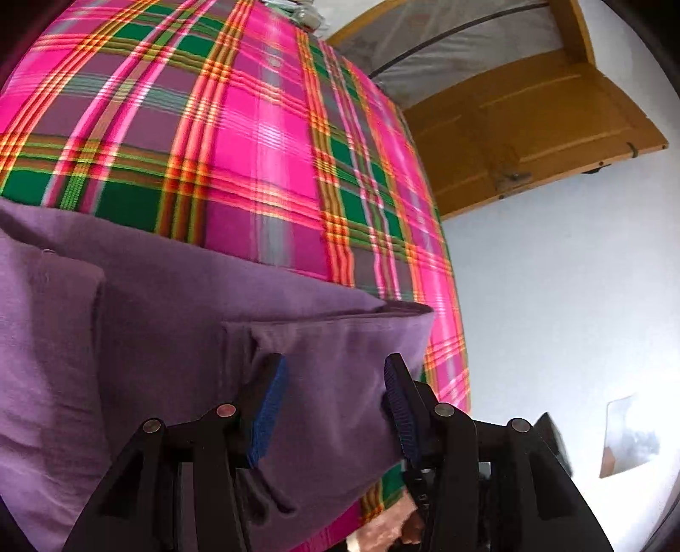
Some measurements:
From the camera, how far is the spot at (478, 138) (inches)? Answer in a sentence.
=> I'd estimate 41.7 inches.
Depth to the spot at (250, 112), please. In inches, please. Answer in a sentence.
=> I'd say 7.0 inches.
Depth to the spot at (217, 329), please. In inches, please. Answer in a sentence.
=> It's about 4.5 inches away.
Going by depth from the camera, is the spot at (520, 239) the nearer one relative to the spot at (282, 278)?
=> No.
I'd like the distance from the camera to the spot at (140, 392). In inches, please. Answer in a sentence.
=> The camera is 3.3 inches from the spot at (140, 392).
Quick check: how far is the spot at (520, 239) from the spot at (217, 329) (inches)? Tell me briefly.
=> About 53.6 inches apart.
